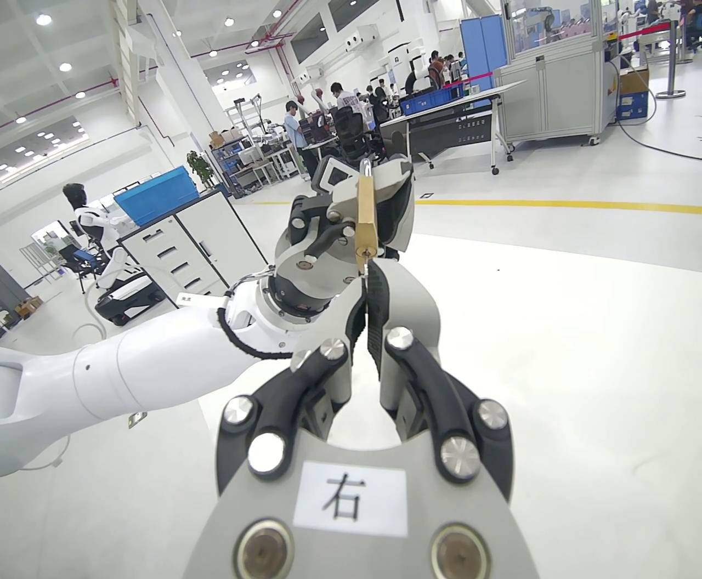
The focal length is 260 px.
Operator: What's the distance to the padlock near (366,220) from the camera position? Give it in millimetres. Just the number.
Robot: 129
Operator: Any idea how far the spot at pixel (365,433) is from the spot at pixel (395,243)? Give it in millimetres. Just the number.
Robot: 271
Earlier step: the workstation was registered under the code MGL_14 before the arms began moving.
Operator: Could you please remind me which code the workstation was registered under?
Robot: MGL_14
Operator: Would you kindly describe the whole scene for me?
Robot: In the foreground, a grey gripper labelled with the character 右 reaches towards a second gripper on a white robot arm, which holds a brass-coloured padlock. Behind them is a bright, white-walled hall with a yellow floor line, a white cabinet with a blue bin on top, and a black-and-white robot on the left. Several people are standing near desks and equipment further back.
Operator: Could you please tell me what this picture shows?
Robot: Two robot grippers meet above a white surface, with a brass-coloured padlock held between the fingers of the far one, in a large bright workspace.
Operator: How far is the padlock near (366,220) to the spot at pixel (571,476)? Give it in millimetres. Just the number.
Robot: 296
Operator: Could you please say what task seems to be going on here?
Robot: Putting a key into a padlock
